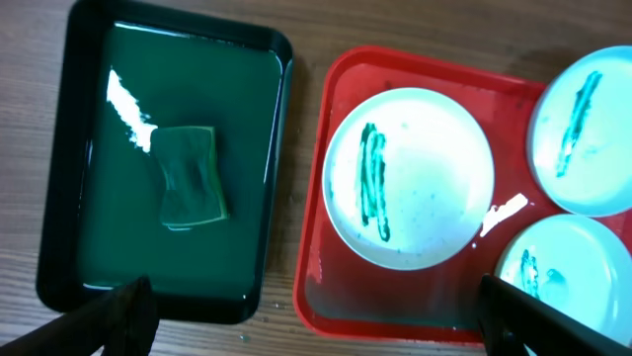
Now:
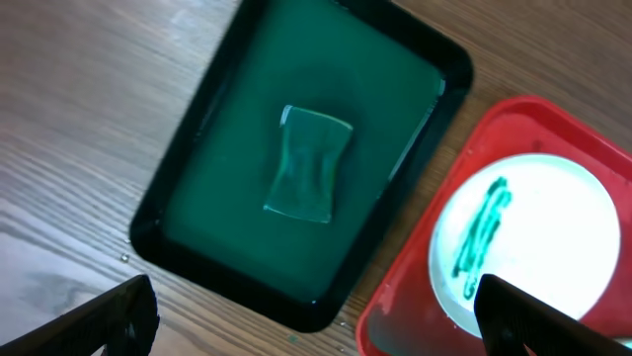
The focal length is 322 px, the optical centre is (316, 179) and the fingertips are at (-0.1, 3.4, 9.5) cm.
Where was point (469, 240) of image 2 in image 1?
[364, 188]
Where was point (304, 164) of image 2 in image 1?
[179, 174]
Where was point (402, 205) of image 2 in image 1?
[283, 178]
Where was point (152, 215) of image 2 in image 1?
[62, 271]
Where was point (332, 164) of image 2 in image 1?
[207, 166]
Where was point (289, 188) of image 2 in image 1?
[175, 200]
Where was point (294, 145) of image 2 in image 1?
[165, 162]
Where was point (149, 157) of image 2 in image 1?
[40, 221]
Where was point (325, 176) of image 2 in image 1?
[205, 178]
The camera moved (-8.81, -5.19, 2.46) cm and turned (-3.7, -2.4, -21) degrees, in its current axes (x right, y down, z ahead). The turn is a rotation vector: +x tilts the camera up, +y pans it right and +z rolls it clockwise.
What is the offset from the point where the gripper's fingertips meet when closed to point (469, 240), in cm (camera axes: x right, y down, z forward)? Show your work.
In image 1: (364, 188)
Lens distortion: small
With the camera's turn undone = (364, 188) rotated by (3.7, 2.4, 21) degrees = (375, 187)
Parallax in x = 375 − 469 = -94 px
Pixels from centre = 375 − 316 = 59 px
Depth = (focal length × move right − pixels from centre × move ahead) ÷ parallax = (322 × (-8.81) − 59 × 2.46) ÷ (-94) = (-2836.82 − 145.14) ÷ (-94) = -2981.96 ÷ (-94) = 31.7 cm
Right of the camera ≈ 15.2 cm
Down from the camera ≈ 6.1 cm
Offset = (right, down, depth) − fingertips = (15.2, 6.1, 31.7) − (-0.1, 3.4, 9.5) = (15.3, 2.7, 22.2) cm
Would closing now pinch that exact spot? no
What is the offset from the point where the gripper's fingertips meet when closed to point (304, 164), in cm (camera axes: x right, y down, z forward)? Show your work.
In image 1: (179, 174)
Lens distortion: small
With the camera's turn undone = (179, 174) rotated by (3.7, 2.4, 21) degrees = (208, 108)
Parallax in x = 208 − 304 = -96 px
Pixels from centre = 208 − 316 = -108 px
Depth = (focal length × move right − pixels from centre × move ahead) ÷ parallax = (322 × (-8.81) − (-108) × 2.46) ÷ (-96) = (-2836.82 − (-265.68)) ÷ (-96) = -2571.14 ÷ (-96) = 26.8 cm
Right of the camera = (x − centre x) × depth ÷ focal length = (304 − 316) × 26.8 ÷ 322 = -1.0 cm
Down from the camera = (y − centre y) × depth ÷ focal length = (164 − 179) × 26.8 ÷ 322 = -1.2 cm
Offset = (right, down, depth) − fingertips = (-1.0, -1.2, 26.8) − (-0.1, 3.4, 9.5) = (-0.9, -4.6, 17.3) cm
Would closing now pinch that exact spot? no
